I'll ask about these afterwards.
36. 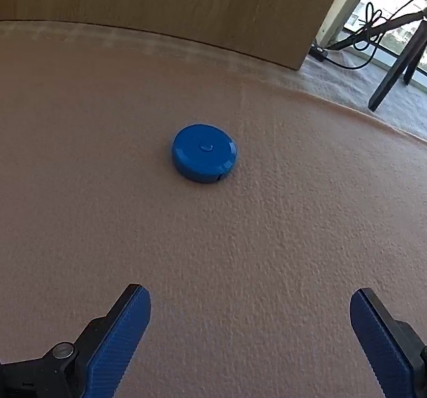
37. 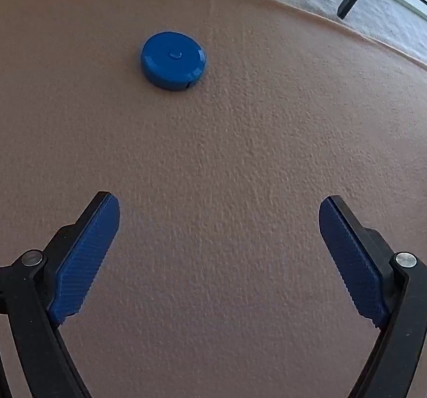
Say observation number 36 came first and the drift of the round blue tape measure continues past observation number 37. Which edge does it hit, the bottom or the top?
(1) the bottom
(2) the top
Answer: (2)
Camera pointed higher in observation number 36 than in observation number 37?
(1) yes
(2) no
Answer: (1)
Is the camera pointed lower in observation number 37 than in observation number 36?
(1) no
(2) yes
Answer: (2)
